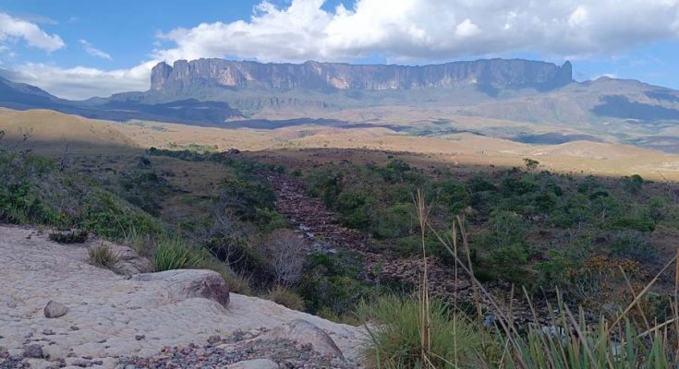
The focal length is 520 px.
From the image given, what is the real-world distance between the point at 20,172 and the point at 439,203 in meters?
21.7

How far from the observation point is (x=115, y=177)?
3691cm

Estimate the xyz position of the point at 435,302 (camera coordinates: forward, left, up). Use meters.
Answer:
(5.47, -1.01, -1.24)

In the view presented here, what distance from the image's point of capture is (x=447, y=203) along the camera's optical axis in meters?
30.2

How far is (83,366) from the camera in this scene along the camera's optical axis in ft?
15.2

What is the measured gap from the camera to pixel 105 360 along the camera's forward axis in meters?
4.77

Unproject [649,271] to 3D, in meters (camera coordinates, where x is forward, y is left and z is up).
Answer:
(16.58, -9.89, -2.78)

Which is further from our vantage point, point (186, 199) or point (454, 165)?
point (454, 165)

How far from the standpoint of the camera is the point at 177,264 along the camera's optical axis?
27.2ft

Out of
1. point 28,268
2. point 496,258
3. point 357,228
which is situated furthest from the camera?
point 357,228

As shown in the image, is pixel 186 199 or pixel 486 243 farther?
pixel 186 199

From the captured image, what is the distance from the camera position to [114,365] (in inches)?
184

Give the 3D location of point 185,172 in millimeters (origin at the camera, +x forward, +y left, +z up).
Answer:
(45281, 13424, 1085)

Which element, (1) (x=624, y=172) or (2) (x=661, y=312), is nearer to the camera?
(2) (x=661, y=312)

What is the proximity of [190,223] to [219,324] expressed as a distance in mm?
13700

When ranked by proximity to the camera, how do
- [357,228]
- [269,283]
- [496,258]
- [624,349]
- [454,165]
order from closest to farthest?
[624,349]
[269,283]
[496,258]
[357,228]
[454,165]

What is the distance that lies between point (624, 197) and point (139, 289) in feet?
122

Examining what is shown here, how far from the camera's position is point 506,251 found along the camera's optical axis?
60.1 ft

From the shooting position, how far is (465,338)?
4.53m

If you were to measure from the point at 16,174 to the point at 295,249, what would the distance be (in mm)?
7280

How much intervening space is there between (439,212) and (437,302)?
2297 cm

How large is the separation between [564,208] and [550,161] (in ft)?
176

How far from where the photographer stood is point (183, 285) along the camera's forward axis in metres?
6.81
